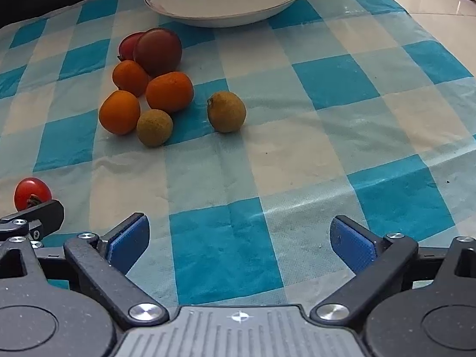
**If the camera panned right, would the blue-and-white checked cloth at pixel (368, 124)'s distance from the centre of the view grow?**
No.

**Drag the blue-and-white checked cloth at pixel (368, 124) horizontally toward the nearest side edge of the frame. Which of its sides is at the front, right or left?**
Right.

